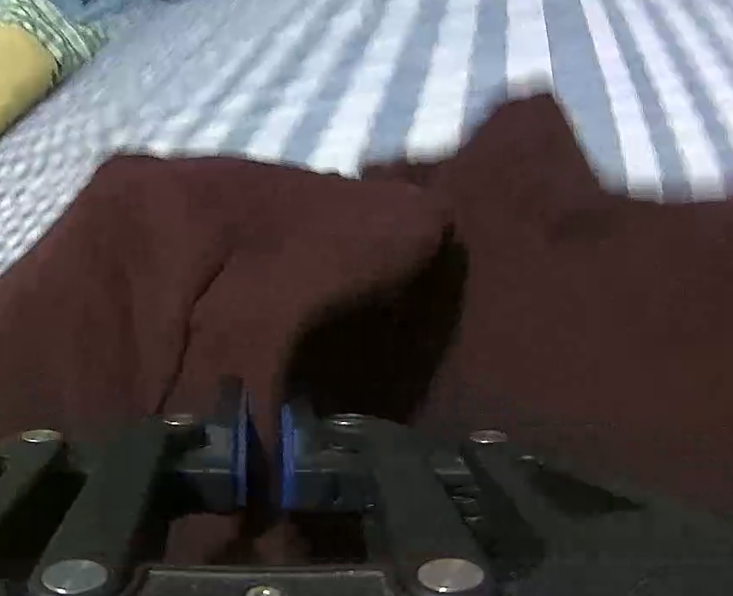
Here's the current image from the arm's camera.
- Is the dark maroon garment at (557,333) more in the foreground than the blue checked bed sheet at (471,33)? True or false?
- true
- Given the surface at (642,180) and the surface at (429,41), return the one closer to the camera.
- the surface at (642,180)
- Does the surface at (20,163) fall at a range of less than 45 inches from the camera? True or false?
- true
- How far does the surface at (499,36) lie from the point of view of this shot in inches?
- 18.2 inches
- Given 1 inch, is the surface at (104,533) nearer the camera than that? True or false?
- false
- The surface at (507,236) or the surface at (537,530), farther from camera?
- the surface at (507,236)
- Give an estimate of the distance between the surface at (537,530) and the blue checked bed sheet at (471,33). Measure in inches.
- 19.0 inches
